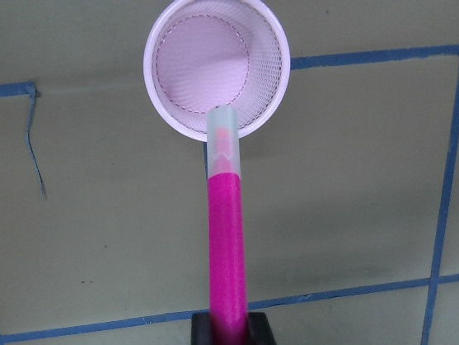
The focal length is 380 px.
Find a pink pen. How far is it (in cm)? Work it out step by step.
Position in the image: (227, 238)
Opposite edges: (209, 251), (243, 250)
Apparent size = √((243 − 209)² + (251 − 250)²) = 34 px
Real size ≈ 1.4 cm
Depth = focal length × real size / apparent size = 380 × 1.4 / 34 = 15.6 cm
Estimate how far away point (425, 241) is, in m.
0.408
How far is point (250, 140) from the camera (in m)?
0.352
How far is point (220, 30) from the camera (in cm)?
31.2
